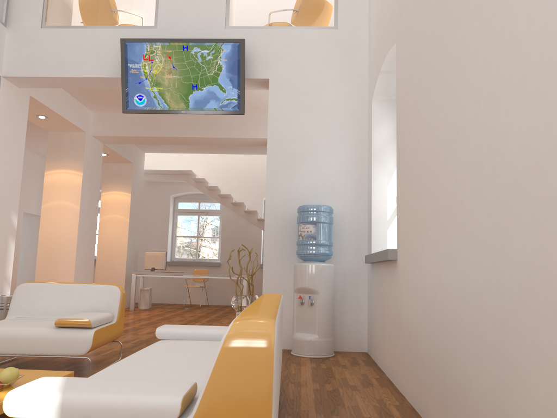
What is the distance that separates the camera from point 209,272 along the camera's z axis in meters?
11.6

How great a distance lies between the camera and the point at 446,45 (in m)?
2.43

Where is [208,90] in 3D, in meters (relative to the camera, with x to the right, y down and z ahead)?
(-0.78, -1.32, 5.39)

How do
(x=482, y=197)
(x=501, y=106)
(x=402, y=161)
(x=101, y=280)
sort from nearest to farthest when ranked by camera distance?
1. (x=501, y=106)
2. (x=482, y=197)
3. (x=402, y=161)
4. (x=101, y=280)

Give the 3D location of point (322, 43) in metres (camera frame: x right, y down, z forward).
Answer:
(0.51, -1.89, 5.53)

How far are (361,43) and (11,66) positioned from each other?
409cm

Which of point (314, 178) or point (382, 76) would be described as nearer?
point (382, 76)

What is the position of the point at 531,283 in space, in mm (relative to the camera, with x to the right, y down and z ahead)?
(778, 228, 1482)

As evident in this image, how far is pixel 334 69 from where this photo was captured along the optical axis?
548 centimetres

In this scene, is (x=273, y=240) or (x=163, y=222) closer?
(x=273, y=240)

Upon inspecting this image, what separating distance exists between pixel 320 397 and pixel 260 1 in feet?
14.6

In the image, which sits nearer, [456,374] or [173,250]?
[456,374]

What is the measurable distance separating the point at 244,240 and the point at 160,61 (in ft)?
22.2

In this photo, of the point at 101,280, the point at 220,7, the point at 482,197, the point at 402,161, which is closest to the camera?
the point at 482,197

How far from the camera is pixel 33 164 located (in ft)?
36.5

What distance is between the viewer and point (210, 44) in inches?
210

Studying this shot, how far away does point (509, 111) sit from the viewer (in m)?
1.67

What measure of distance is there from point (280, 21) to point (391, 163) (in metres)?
2.14

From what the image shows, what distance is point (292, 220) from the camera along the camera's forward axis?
527cm

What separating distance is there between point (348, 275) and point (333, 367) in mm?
1229

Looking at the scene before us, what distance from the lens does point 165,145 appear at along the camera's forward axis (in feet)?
33.3

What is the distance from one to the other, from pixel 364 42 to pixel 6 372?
15.5 feet

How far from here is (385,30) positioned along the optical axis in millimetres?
4305
